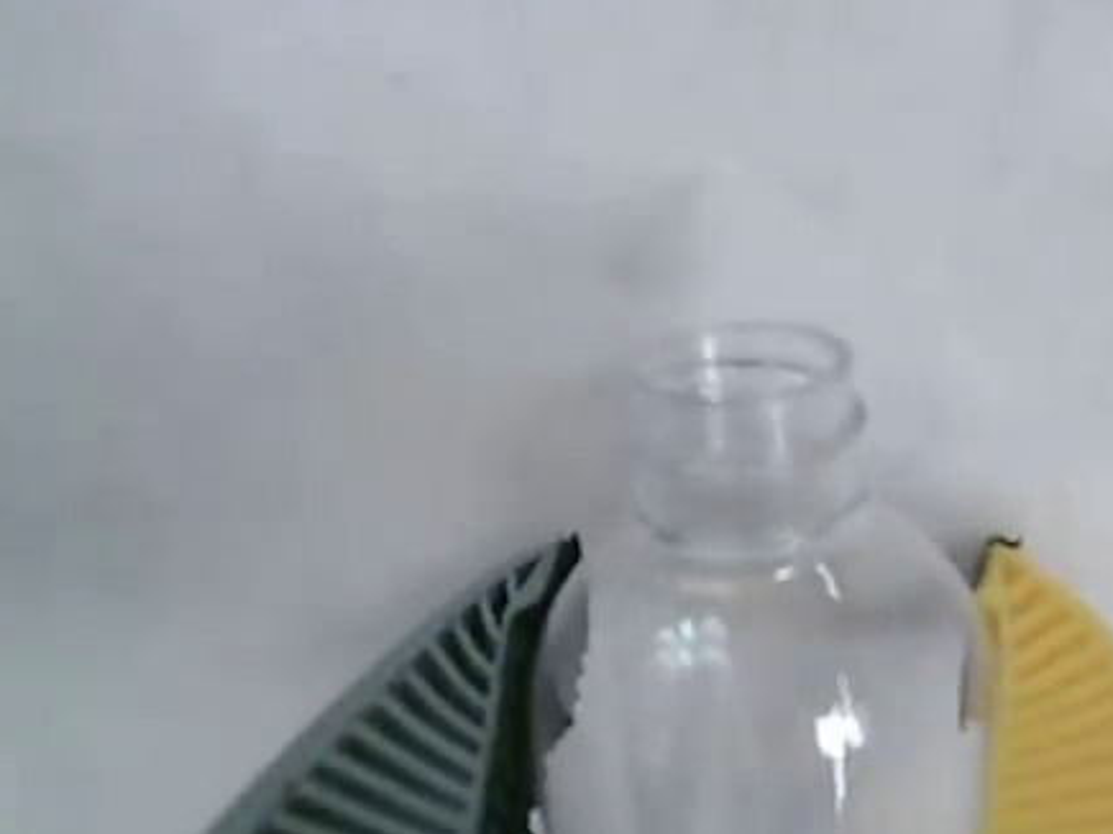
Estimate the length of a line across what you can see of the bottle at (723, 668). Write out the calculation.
True size ≈ 3.7 cm
Opposite edges: (584, 668), (981, 668)
Apparent size = 981 - 584 = 397 px
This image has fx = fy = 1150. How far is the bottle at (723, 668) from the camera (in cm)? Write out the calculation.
Depth = focal length * true size / apparent size = 1150 * 3.7 / 397 = 10.7 cm
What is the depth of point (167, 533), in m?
0.122
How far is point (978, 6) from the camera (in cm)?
10.5
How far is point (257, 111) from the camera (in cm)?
10.8
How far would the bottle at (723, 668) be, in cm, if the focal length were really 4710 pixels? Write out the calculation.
Depth = focal length * true size / apparent size = 4710 * 3.7 / 397 = 43.9 cm
